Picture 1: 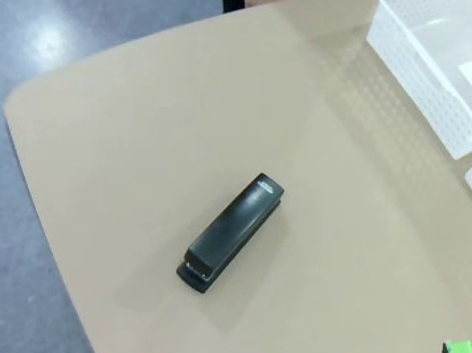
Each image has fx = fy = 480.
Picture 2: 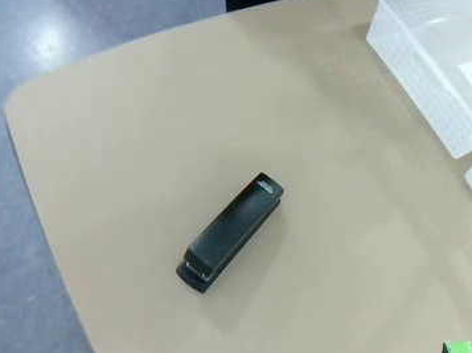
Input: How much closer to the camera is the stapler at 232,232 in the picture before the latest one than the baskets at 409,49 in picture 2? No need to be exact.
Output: 4 inches.
